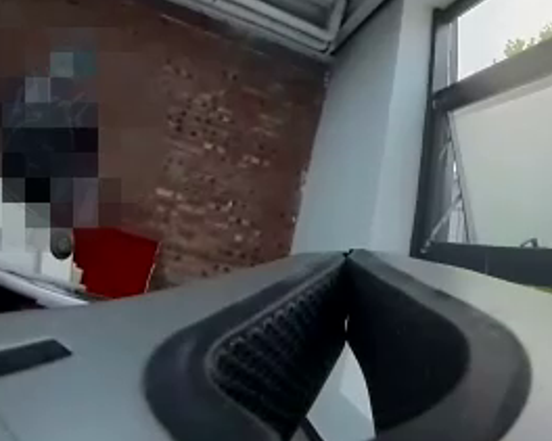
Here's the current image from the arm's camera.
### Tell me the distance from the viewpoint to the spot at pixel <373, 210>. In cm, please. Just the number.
154.6

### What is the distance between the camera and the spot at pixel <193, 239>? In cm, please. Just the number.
248.5

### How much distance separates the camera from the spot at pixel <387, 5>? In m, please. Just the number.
1.749

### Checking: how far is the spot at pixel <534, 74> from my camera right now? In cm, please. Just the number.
94.0

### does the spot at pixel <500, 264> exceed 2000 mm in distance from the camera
No.

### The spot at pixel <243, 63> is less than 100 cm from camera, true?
No.

